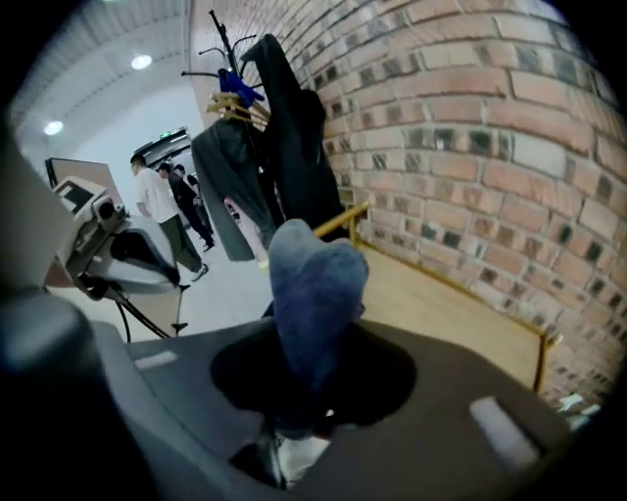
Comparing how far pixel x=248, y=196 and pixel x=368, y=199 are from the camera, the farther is pixel x=248, y=196.
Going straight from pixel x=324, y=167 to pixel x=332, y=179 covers 57 millimeters.
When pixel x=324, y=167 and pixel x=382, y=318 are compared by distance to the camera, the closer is pixel x=382, y=318.
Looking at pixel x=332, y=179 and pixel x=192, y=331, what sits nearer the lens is pixel x=332, y=179.
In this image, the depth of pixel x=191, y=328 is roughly 1113 millimeters.
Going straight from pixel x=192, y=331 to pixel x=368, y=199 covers 1791 millimeters.
